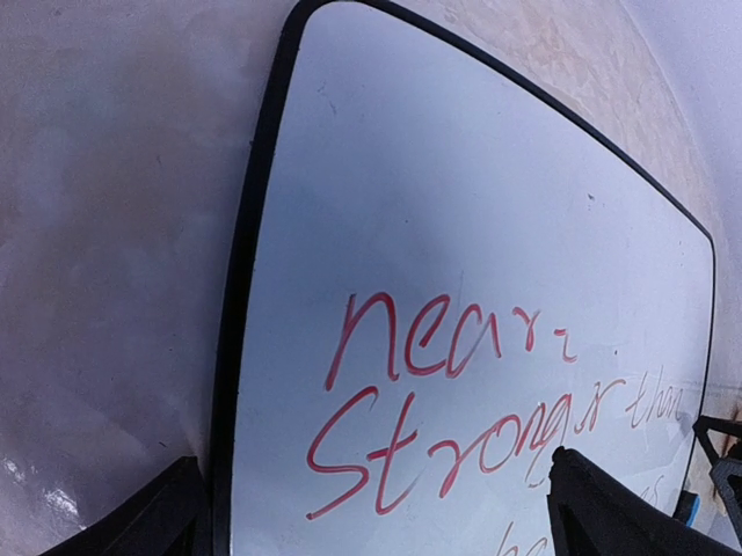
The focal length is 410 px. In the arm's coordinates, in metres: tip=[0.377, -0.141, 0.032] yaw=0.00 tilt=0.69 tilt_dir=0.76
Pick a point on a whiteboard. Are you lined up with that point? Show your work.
Whiteboard: pixel (470, 292)
Where the gripper would land if lowered vertically: (338, 452)
Gap right in the picture ≈ 0.052 m
Gap up in the picture ≈ 0.045 m
Picture right, in the arm's axes = (cos(yaw), sin(yaw)) = (cos(0.00), sin(0.00)) = (1.000, 0.000)
Picture up, in the arm's axes = (-sin(yaw), cos(yaw)) = (0.000, 1.000)
Move = gap right × picture right + gap up × picture up = 0.052 × (1.000, 0.000) + 0.045 × (0.000, 1.000) = (0.052, 0.045) m
Goal = tip + move = (0.377, -0.141) + (0.052, 0.045) = (0.429, -0.096) m
Length of the move = √(0.052² + 0.045²) = 0.069 m
Lined up (within 0.02 m)? 0.069 ≥ 0.02, so no
